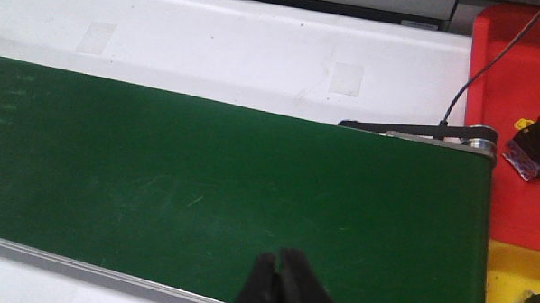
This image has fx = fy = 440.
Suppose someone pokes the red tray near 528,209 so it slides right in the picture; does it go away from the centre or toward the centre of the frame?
away from the centre

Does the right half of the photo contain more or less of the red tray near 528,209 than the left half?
more

